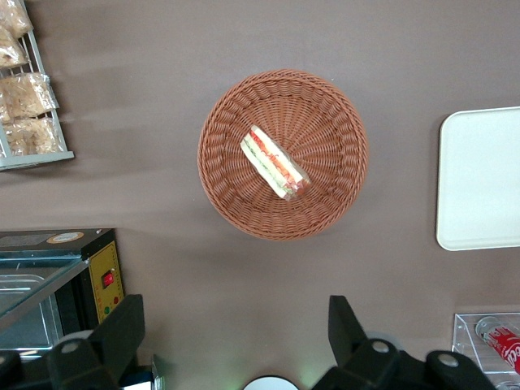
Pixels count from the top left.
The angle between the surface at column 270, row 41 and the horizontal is 0 deg.
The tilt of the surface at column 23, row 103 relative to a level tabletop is 13 deg.
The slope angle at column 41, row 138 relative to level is 13 deg.
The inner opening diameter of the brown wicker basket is 27.4 centimeters.
